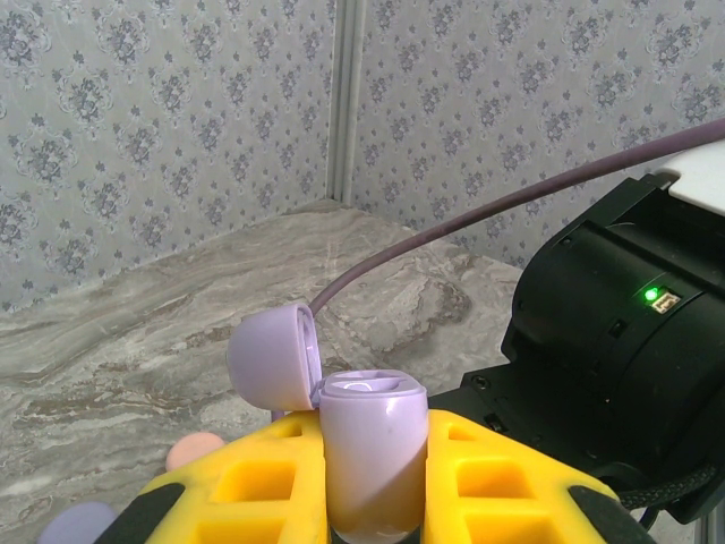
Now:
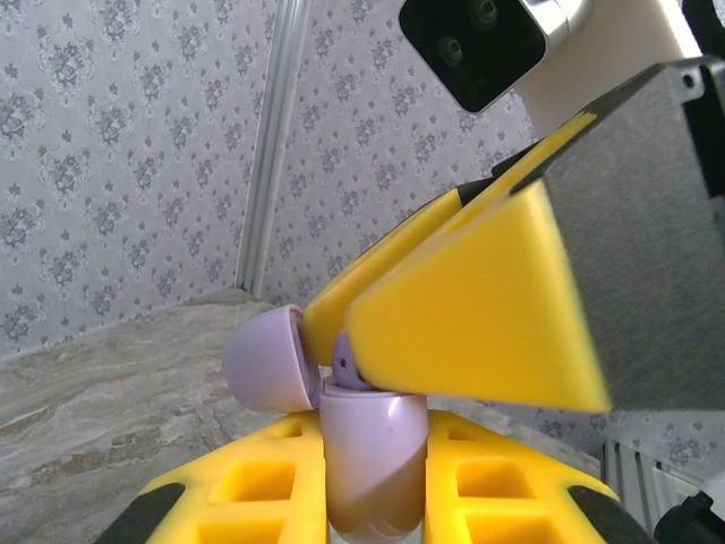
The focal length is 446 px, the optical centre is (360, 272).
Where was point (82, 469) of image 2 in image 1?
[221, 338]
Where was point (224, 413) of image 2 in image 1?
[330, 297]
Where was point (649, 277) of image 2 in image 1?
out of view
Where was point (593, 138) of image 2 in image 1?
moved
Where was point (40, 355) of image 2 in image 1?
[173, 257]
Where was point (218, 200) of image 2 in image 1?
[303, 112]
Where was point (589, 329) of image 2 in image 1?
moved
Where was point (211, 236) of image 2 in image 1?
[300, 148]
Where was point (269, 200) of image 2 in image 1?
[350, 108]
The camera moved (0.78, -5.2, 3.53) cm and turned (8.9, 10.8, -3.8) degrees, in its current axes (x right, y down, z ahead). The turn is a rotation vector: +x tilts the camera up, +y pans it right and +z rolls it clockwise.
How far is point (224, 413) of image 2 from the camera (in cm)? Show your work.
In image 1: (330, 297)
Lens distortion: small
Corrected for the turn = (330, 297) rotated by (-8.9, -10.8, 3.8) degrees = (238, 365)
Parallax in y = 365 - 413 = -48 px
Pixels from centre = 365 - 272 = 93 px
Depth = (focal length · move down - pixels from centre · move ahead) / parallax = (446 · (-5.2) - 93 · 3.53) / (-48) = (-2319.2 - 328.29) / (-48) = -2647.49 / (-48) = 55.2 cm
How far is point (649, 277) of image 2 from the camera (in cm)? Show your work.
In image 1: out of view, so can't triangulate
Depth by eye ≈ 6.5 cm
